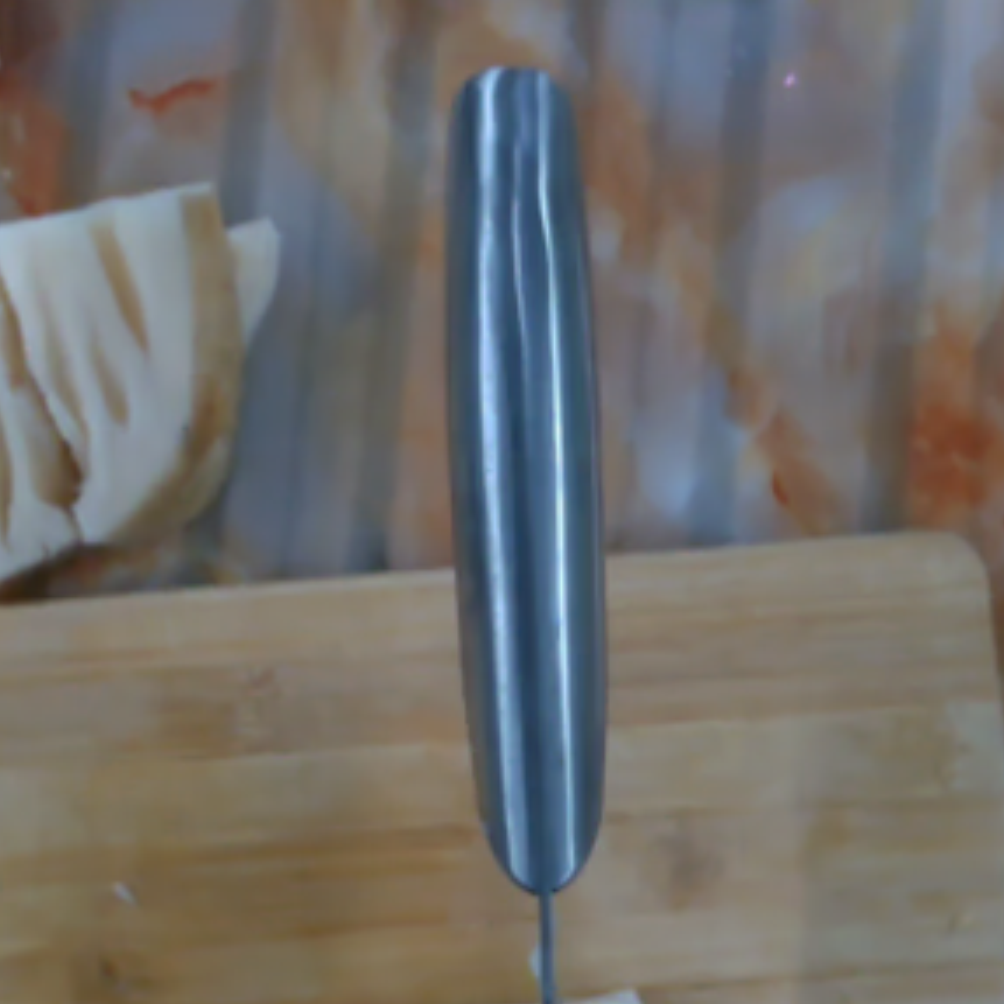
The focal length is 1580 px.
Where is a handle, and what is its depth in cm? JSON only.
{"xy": [522, 348], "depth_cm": 16.1}
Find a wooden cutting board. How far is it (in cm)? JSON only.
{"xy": [71, 827], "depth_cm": 35.6}
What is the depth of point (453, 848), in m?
0.35
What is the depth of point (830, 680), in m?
0.35
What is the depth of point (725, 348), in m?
0.37
